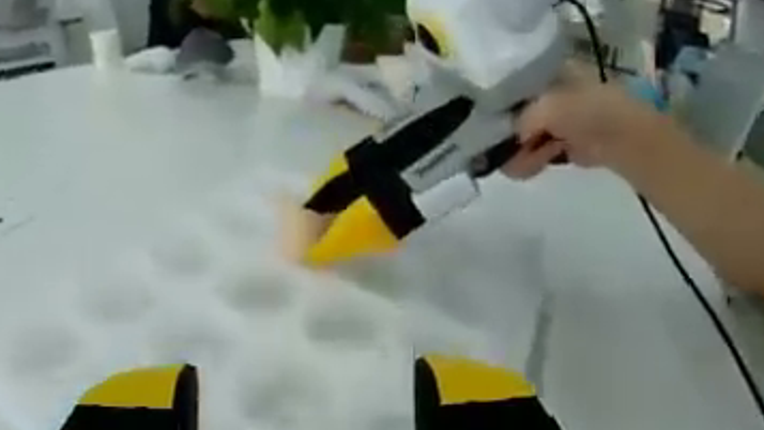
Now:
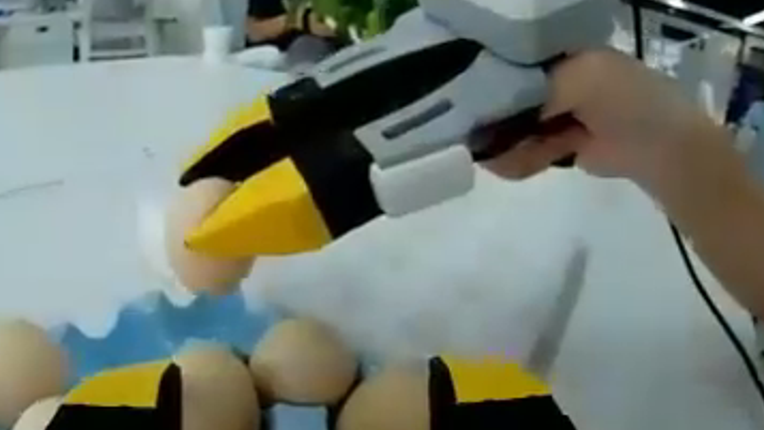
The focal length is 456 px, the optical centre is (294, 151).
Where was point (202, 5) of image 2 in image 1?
[102, 1]
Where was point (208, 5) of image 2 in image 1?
[105, 1]
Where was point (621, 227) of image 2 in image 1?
[579, 241]
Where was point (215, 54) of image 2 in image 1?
[103, 60]
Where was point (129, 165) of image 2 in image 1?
out of view
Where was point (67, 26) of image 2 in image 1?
out of view
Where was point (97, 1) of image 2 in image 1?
out of view
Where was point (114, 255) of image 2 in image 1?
out of view
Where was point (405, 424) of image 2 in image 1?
out of view
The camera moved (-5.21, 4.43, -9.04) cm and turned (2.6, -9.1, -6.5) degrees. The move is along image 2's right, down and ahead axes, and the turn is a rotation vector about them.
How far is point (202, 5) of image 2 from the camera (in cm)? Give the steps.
Match in image 1: (102, 1)
Lens distortion: too large to triangulate
Depth by eye ≈ 303.6 cm
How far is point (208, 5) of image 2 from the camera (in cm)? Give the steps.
Match in image 1: (105, 1)
Lens distortion: too large to triangulate
Depth by eye ≈ 306.3 cm
